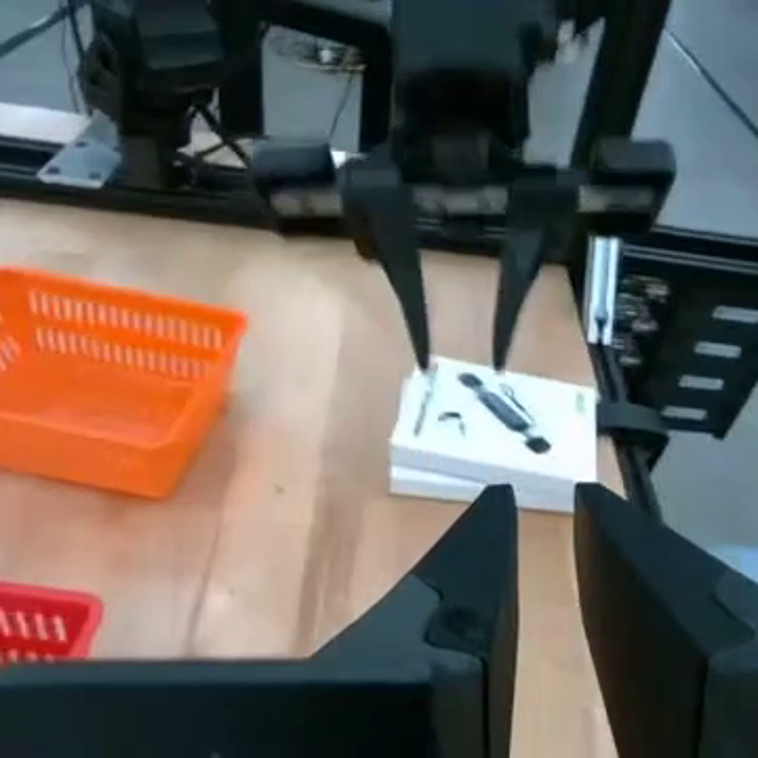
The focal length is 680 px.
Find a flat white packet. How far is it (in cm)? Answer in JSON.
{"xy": [493, 439], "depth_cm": 38.8}
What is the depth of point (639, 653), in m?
0.075
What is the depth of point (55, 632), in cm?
26.1
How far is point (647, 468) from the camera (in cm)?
47.0
